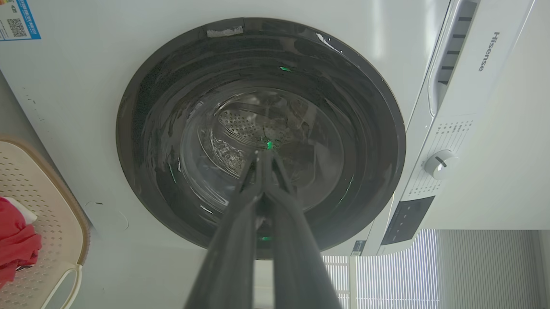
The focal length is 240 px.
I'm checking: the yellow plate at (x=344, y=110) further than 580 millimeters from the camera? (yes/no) Yellow plate not found.
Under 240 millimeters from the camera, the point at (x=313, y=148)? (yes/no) No.
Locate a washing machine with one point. (x=82, y=87)
